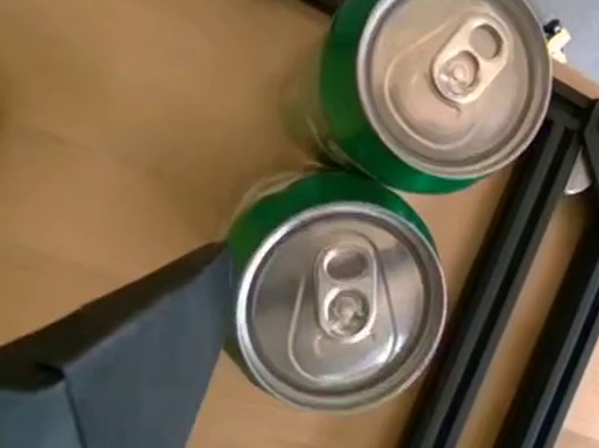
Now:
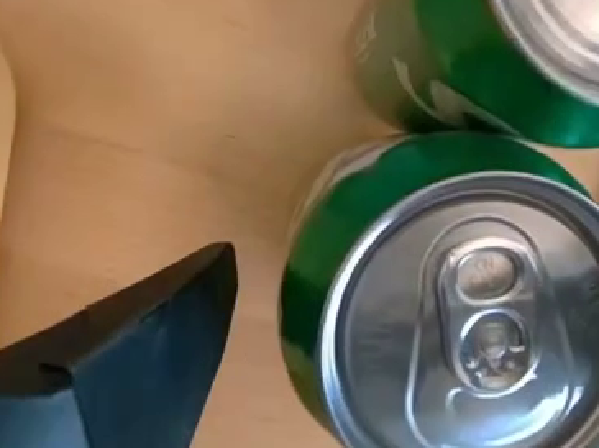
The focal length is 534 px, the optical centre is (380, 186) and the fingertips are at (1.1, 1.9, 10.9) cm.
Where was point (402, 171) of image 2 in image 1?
[302, 196]
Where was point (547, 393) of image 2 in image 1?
[379, 342]
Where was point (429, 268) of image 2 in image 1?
[310, 259]
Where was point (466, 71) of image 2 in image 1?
[347, 140]
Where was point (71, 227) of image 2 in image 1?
[29, 212]
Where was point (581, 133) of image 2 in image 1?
[416, 185]
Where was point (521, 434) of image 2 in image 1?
[362, 367]
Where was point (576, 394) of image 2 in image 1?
[399, 343]
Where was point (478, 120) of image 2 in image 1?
[356, 168]
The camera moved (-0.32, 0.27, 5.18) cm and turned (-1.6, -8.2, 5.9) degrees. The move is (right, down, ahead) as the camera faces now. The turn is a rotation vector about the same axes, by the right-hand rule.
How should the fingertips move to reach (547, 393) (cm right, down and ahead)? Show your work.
Match in image 1: (379, 342)
Lens distortion: small
Without the rotation = (379, 342) rotated by (1.6, 8.2, -5.9) degrees = (471, 323)
Parallax in x = 471 - 547 = -76 px
Pixels from centre = 471 - 380 = 91 px
Depth = (focal length × move right - pixels from centre × move ahead) / parallax = (534 × (-0.32) - 91 × 5.18) / (-76) = (-170.88 - 471.38) / (-76) = -642.26 / (-76) = 8.5 cm
Right of the camera = (x - centre x) × depth / focal length = (547 - 380) × 8.5 / 534 = 2.7 cm
Down from the camera = (y - centre y) × depth / focal length = (393 - 186) × 8.5 / 534 = 3.3 cm
Offset = (right, down, depth) - fingertips = (2.7, 3.3, 8.5) - (1.1, 1.9, 10.9) = (1.6, 1.4, -2.4) cm
Between the fingers? maybe
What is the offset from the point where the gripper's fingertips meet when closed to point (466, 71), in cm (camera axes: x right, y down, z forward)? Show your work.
Match in image 1: (347, 140)
Lens distortion: small
Without the rotation = (347, 140) rotated by (1.6, 8.2, -5.9) degrees = (418, 125)
Parallax in y = 125 - 71 = 54 px
Pixels from centre = 125 - 186 = -61 px
Depth = (focal length × move down - pixels from centre × move ahead) / parallax = (534 × 0.27 - (-61) × 5.18) / 54 = (144.18 - (-315.98)) / 54 = 460.16 / 54 = 8.5 cm
Right of the camera = (x - centre x) × depth / focal length = (466 - 380) × 8.5 / 534 = 1.4 cm
Down from the camera = (y - centre y) × depth / focal length = (71 - 186) × 8.5 / 534 = -1.8 cm
Offset = (right, down, depth) - fingertips = (1.4, -1.8, 8.5) - (1.1, 1.9, 10.9) = (0.3, -3.7, -2.4) cm
Between the fingers? no
